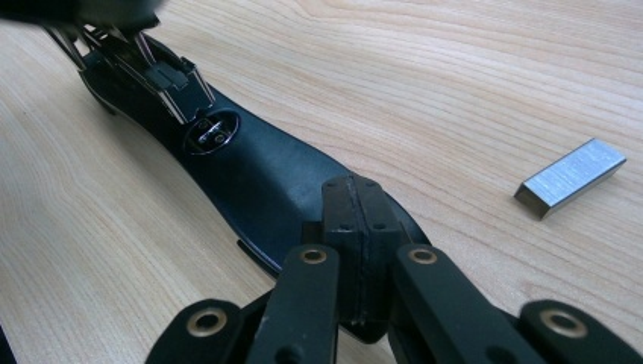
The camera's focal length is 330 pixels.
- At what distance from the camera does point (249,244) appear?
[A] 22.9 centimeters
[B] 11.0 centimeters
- B
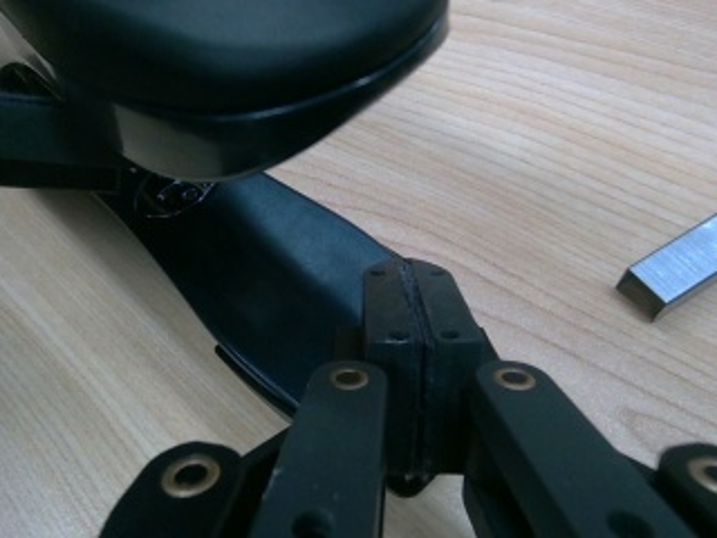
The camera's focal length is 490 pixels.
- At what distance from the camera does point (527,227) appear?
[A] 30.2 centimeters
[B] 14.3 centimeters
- B
